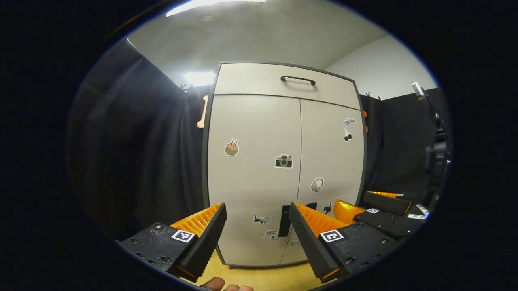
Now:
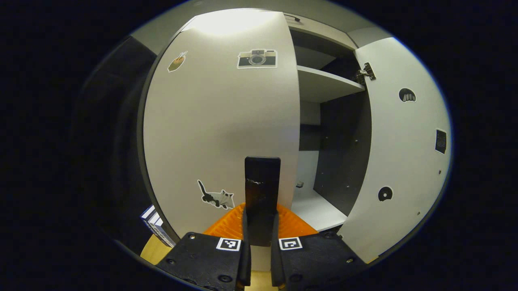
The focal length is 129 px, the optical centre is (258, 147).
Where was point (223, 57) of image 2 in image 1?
[266, 159]
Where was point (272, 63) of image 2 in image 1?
[290, 165]
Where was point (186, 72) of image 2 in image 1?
[246, 165]
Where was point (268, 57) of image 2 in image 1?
[288, 161]
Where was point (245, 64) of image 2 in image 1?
[278, 165]
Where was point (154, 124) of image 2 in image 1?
[230, 189]
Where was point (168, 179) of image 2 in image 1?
[236, 213]
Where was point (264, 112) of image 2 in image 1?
[284, 188]
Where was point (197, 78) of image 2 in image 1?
[253, 171]
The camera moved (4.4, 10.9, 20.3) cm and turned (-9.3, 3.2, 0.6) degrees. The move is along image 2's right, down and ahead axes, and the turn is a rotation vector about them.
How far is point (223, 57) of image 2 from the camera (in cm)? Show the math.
In image 1: (266, 159)
Lens distortion: too large to triangulate
Depth ~ 11.9 cm
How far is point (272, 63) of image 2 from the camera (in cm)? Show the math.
In image 1: (290, 165)
Lens distortion: too large to triangulate
Depth ~ 12.4 cm
